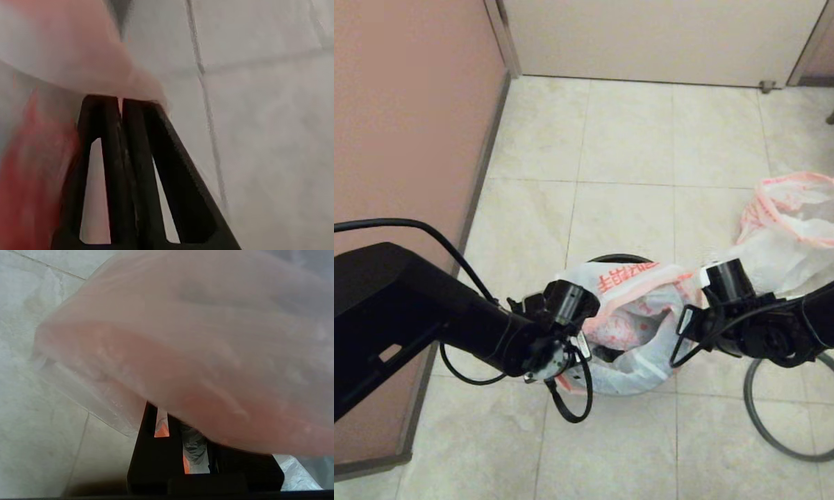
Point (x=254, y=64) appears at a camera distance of 363 mm.
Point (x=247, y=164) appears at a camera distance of 410 mm.
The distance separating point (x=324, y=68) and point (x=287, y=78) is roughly 26 mm.
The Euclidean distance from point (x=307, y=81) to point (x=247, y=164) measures 87 mm.
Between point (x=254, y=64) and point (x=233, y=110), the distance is 42 mm.
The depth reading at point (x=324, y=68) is 361 mm.
